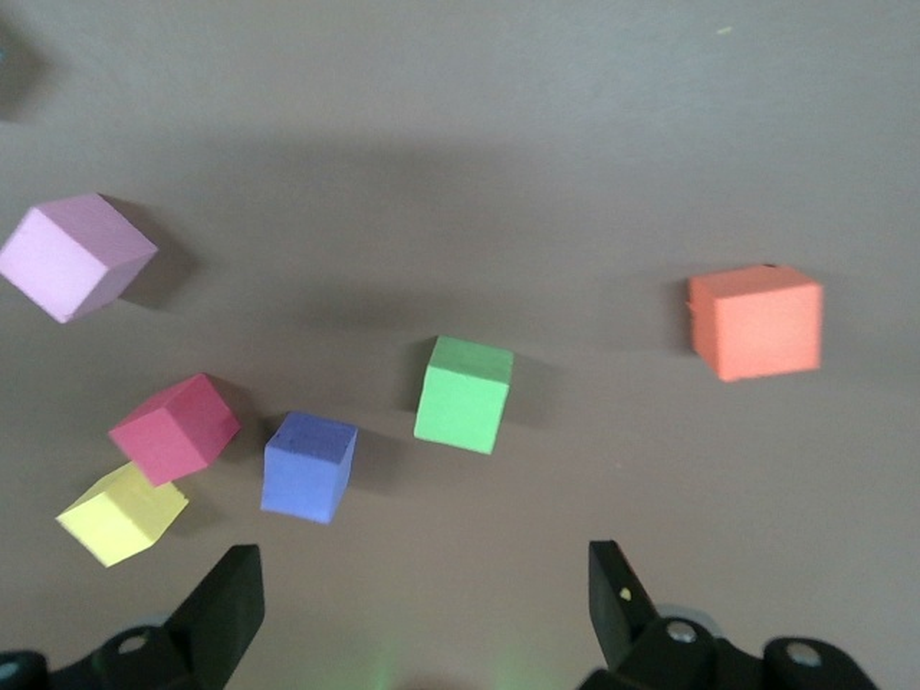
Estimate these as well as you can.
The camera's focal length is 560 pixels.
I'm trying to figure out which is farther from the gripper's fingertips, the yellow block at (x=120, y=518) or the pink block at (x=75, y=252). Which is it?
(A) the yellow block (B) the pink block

(A)

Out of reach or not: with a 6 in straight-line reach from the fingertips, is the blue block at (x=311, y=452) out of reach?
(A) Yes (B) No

(A)

